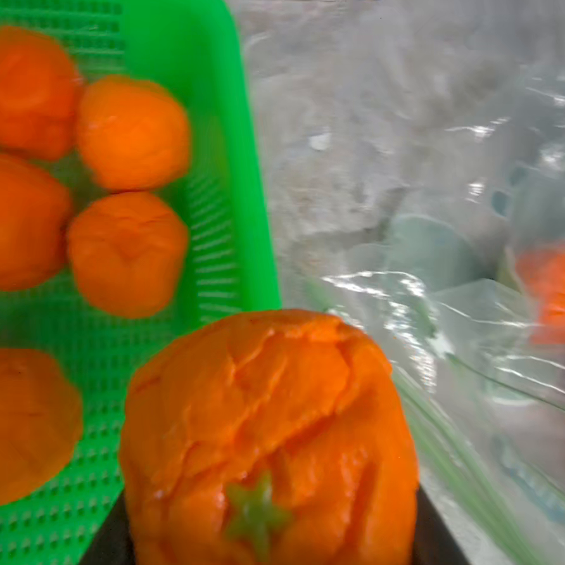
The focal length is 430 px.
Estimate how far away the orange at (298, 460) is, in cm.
7.7
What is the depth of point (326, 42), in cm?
38.1
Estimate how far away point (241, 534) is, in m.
0.066
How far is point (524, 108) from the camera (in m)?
0.396
